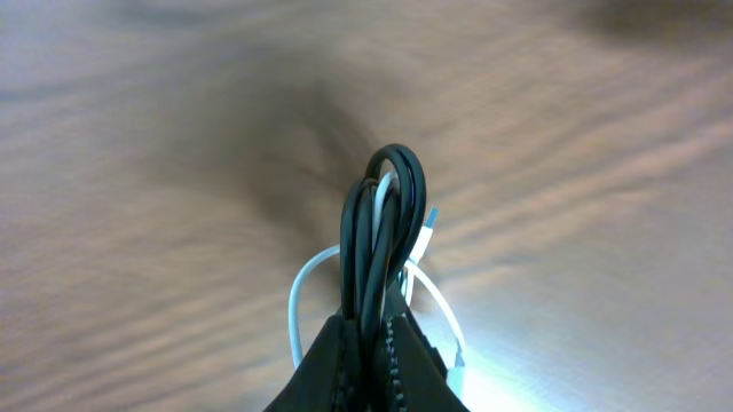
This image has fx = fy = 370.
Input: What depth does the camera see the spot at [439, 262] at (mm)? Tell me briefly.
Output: Roughly 217 mm.
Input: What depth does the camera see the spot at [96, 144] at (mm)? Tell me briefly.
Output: It's roughly 219 mm from the lens.
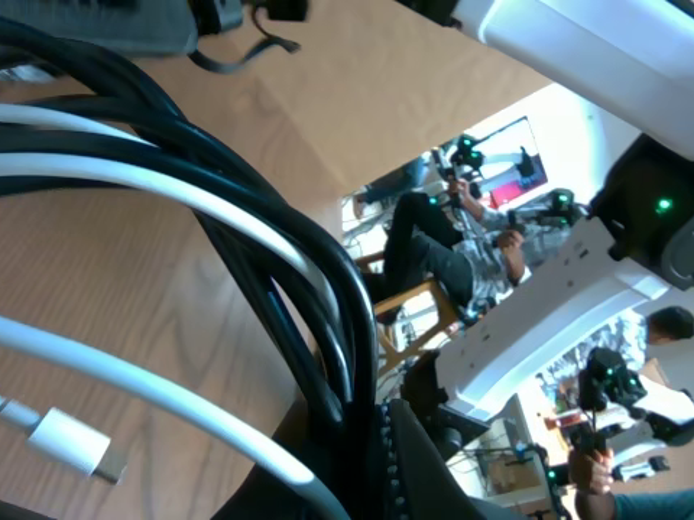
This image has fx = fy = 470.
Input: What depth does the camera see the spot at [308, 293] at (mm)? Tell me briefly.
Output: Roughly 82 mm.
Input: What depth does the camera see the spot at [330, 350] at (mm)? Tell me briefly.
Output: It's roughly 85 mm from the lens.
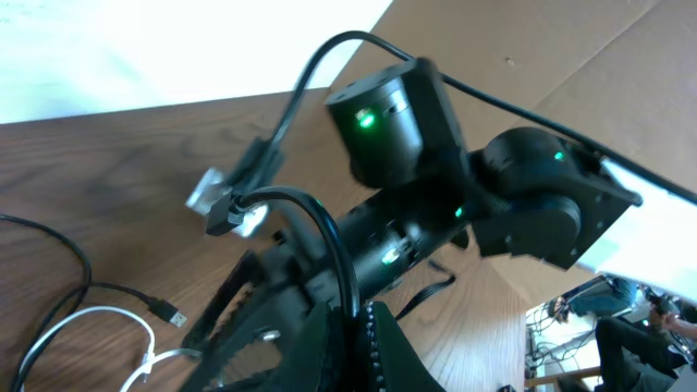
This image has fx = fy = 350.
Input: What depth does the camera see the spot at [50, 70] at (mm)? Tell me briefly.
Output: Roughly 368 mm.
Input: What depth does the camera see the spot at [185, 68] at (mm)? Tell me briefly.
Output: It's roughly 515 mm from the lens.
